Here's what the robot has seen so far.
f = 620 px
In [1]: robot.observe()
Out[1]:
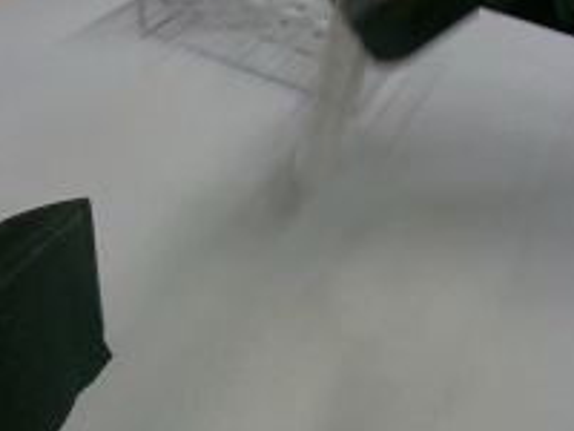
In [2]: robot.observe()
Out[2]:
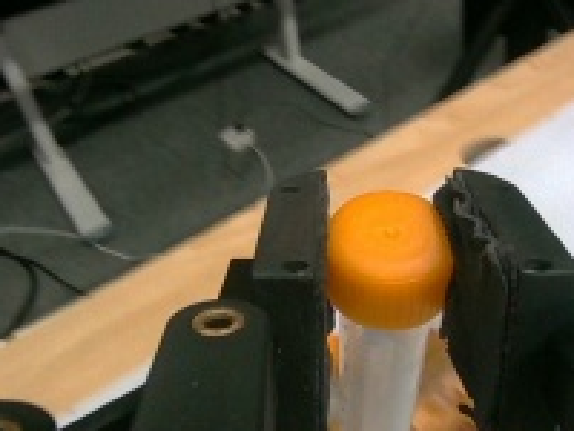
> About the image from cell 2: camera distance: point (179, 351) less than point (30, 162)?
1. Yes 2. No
1.
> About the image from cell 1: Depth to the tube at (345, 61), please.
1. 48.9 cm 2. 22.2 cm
2.
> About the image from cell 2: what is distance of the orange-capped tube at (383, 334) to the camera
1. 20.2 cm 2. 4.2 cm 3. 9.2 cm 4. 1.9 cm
3.
